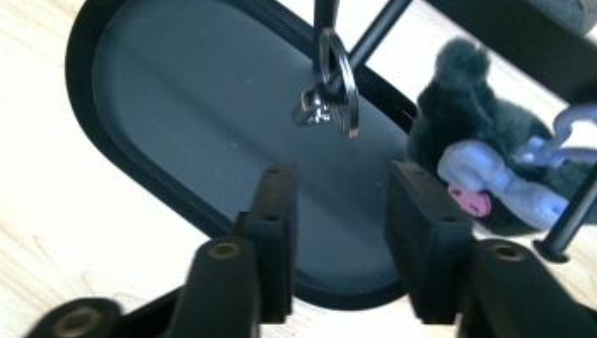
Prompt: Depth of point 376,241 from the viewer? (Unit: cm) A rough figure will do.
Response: 27 cm.

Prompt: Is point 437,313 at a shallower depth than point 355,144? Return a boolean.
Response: True

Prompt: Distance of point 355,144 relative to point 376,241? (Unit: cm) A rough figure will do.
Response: 7 cm.

